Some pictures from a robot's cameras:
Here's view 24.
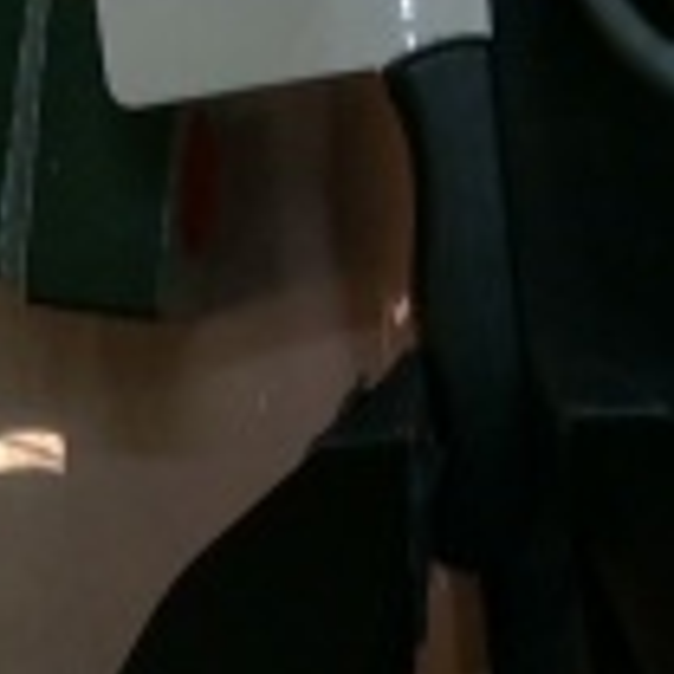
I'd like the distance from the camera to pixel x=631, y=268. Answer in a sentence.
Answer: From the lens, pixel x=631, y=268 is about 0.182 m away.
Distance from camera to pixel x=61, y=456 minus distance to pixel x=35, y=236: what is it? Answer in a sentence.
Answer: Measured from the camera, pixel x=61, y=456 sits behind pixel x=35, y=236 by 0.042 m.
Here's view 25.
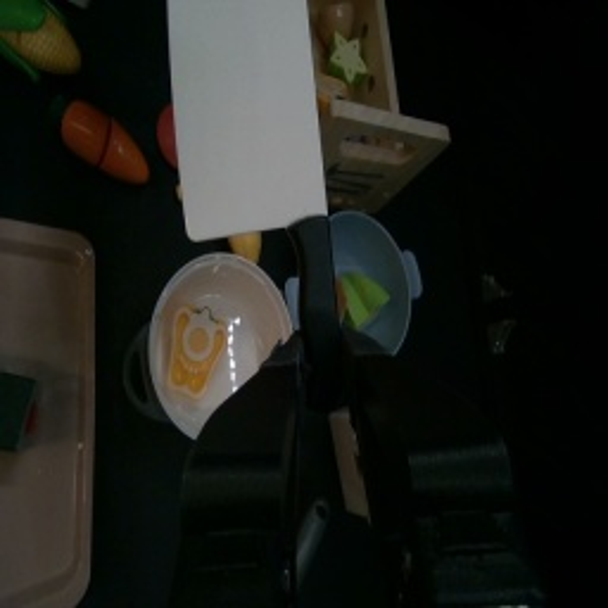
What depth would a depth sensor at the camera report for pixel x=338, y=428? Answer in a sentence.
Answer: The range from the camera to pixel x=338, y=428 is 0.358 m.
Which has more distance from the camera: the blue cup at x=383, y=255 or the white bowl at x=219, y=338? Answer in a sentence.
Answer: For the white bowl at x=219, y=338 versus the blue cup at x=383, y=255, the deeper object is the blue cup.
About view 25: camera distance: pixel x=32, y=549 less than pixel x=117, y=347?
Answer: yep
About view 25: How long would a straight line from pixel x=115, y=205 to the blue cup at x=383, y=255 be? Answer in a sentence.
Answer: The distance of pixel x=115, y=205 from the blue cup at x=383, y=255 is about 0.270 m.
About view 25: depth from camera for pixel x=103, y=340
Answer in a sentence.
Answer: The range from the camera to pixel x=103, y=340 is 0.314 m.
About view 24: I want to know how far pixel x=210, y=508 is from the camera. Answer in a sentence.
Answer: The depth of pixel x=210, y=508 is 0.192 m.
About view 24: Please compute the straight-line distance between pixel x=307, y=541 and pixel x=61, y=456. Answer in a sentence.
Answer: The distance separating pixel x=307, y=541 and pixel x=61, y=456 is roughly 0.114 m.
